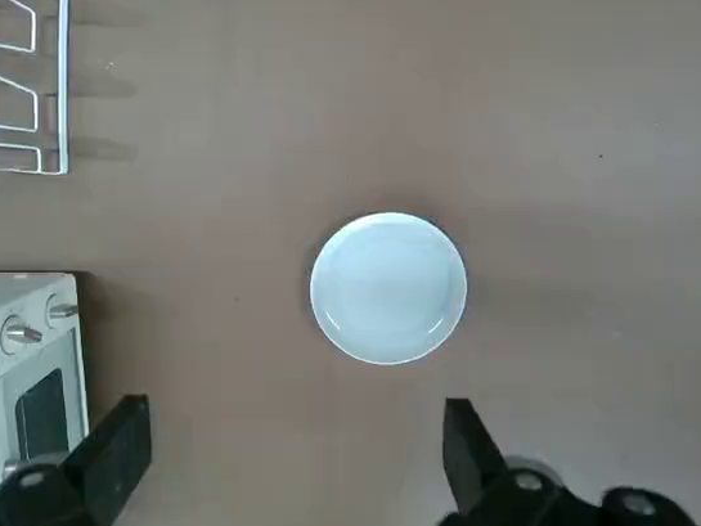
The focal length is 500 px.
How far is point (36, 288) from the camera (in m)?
0.510
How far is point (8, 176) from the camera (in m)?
0.589
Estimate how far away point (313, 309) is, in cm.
59.6
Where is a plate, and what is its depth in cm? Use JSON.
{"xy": [389, 281], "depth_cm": 59.8}
